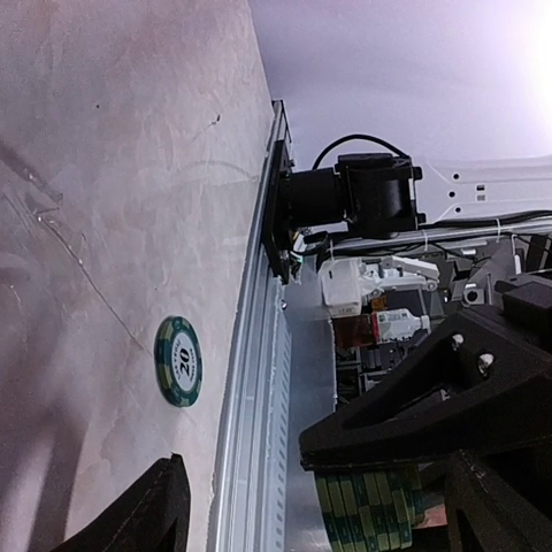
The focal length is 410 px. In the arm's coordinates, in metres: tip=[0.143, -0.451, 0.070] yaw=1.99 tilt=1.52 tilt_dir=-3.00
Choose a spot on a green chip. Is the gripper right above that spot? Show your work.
Green chip: pixel (177, 357)
Going straight down, the gripper lands at: (315, 478)
Error right in the image ≈ 0.023 m (measured parallel to the ground, though from here the point appears left of the landing spot)
Error up in the image ≈ 0.064 m
Image right, in the arm's axes = (cos(yaw), sin(yaw)) = (cos(1.99), sin(1.99)) = (-0.407, 0.913)
Image up, in the arm's axes = (-sin(yaw), cos(yaw)) = (-0.913, -0.407)
Move = error right * image right + error up * image up = 0.023 * (-0.407, 0.913) + 0.064 * (-0.913, -0.407) = (-0.068, -0.005) m
New position = tip + move = (0.143, -0.451) + (-0.068, -0.005) = (0.075, -0.456) m
Distance to move = sqrt((-0.068)^2 + (-0.005)^2) = 0.068 m
Lined up (within 0.02 m)? 0.068 >= 0.02, so no
